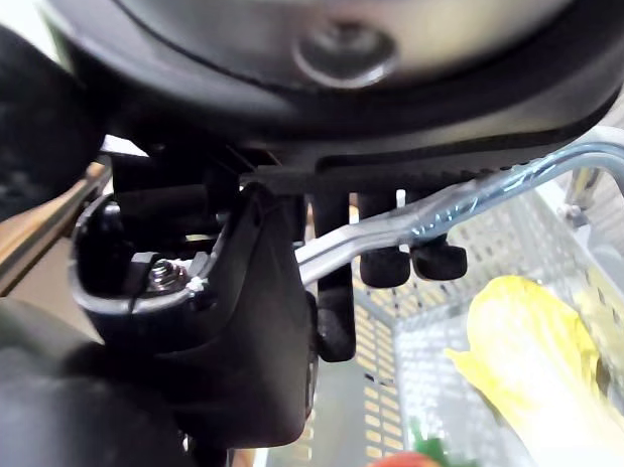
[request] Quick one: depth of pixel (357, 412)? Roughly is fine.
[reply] 28 cm
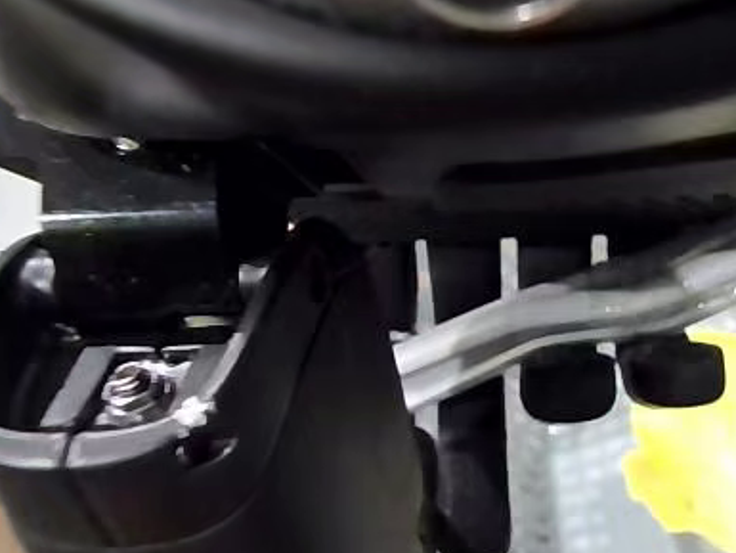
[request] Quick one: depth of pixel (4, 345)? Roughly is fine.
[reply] 6 cm
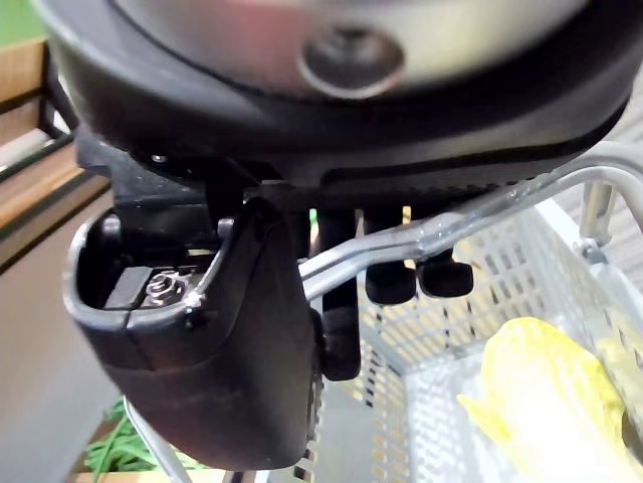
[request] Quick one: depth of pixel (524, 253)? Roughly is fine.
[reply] 29 cm
